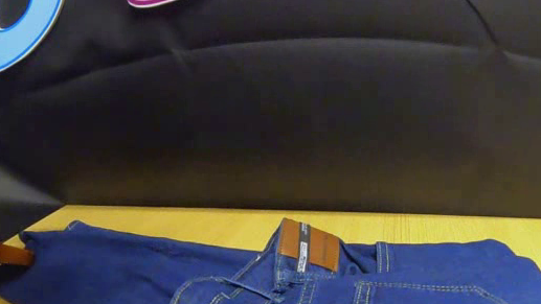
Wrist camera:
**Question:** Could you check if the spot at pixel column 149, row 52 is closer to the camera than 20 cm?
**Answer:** no

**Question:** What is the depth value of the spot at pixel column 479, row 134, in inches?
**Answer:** Estimated at 13.1 in.

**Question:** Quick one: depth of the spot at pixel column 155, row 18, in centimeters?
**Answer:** Estimated at 36.5 cm.

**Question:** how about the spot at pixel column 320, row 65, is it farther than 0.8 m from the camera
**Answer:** no

